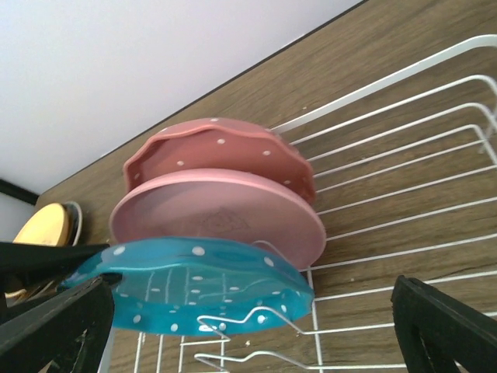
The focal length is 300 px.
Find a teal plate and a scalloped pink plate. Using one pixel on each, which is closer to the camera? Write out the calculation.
Teal plate: at (178, 280), depth ≈ 22.9 cm
Scalloped pink plate: at (238, 206), depth ≈ 26.1 cm
Comparison: 22.9 < 26.1
Answer: teal plate
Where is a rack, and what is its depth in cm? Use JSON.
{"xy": [475, 140], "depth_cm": 31.0}
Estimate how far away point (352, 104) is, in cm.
41.8
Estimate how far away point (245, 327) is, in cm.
28.0
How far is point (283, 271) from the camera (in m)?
0.200
